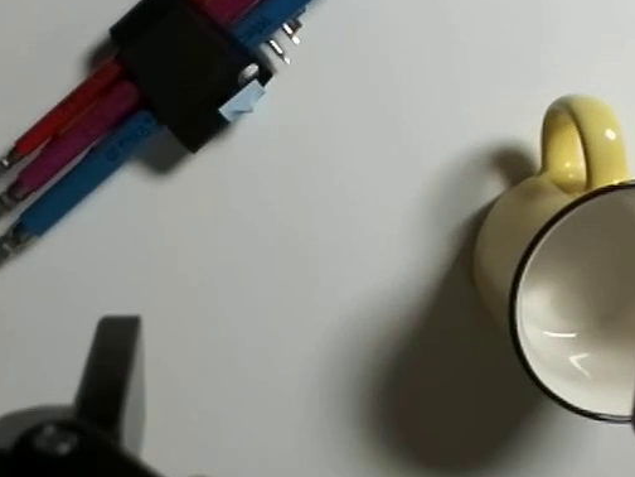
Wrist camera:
Could you estimate how far the mug located at <602, 287> is from the camera in inches?
=> 17.8 inches.
Could you estimate how far the surface at <620, 70> is from the camera in inches?
=> 17.1 inches.
Could you estimate how far the surface at <357, 237> is from the camera in inches?
=> 17.3 inches.
Could you estimate how far the surface at <248, 231> is from the camera in inches?
=> 17.1 inches.
Could you estimate how far the surface at <258, 172> is from the camera in inches?
=> 16.9 inches.
Could you estimate how far the surface at <88, 265> is from the camera in inches?
=> 17.0 inches.
